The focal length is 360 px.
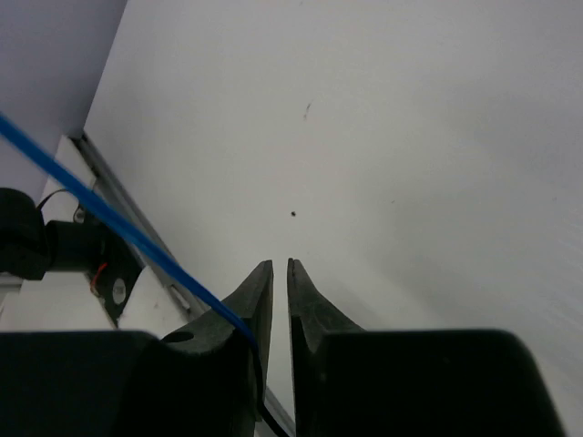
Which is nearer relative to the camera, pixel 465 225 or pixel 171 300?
pixel 465 225

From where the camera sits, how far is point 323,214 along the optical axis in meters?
0.253

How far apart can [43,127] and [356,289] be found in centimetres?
63.4

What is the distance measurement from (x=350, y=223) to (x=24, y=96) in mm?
608

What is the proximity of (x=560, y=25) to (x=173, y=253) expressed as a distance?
34.5 cm

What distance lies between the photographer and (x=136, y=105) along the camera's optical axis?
0.467 meters

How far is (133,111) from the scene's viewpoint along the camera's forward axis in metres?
0.471

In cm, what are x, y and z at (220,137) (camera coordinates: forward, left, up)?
(34.1, 6.8, 8.0)

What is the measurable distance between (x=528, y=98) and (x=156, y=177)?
359mm

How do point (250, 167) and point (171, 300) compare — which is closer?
point (250, 167)

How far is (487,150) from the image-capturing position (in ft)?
0.619

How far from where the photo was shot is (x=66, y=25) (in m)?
0.554

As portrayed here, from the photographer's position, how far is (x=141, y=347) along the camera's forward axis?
4.0 cm

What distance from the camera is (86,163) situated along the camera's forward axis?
0.542 meters

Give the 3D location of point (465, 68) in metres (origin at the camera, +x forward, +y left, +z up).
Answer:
(0.202, -0.097, 0.086)

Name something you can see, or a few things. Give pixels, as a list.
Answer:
- blue cable (91, 195)

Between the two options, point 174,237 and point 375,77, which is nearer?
point 375,77

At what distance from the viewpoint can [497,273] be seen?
178 mm
